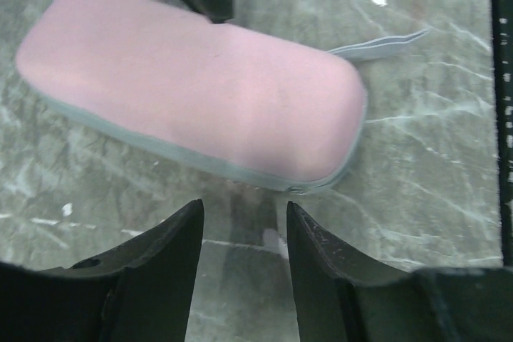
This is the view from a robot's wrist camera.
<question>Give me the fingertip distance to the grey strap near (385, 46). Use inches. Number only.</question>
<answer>6</answer>
